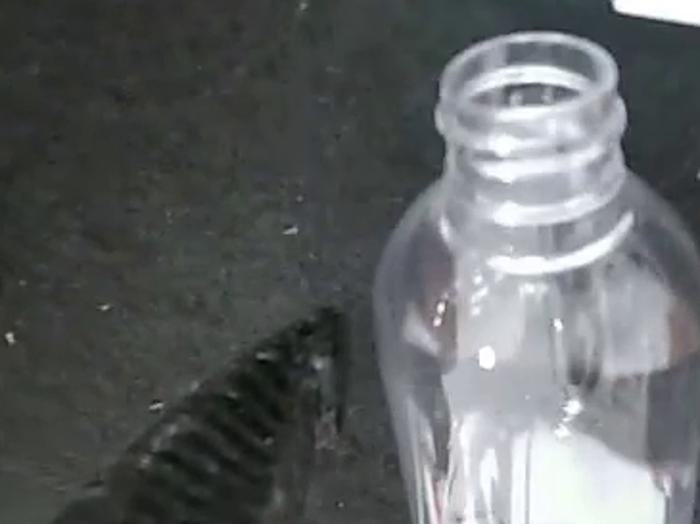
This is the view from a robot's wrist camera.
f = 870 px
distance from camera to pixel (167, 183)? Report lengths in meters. 0.125
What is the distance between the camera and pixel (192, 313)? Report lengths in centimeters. 14.2
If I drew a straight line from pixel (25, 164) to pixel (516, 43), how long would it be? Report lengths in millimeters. 71
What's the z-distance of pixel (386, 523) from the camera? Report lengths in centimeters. 16.9
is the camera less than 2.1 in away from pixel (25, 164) No.
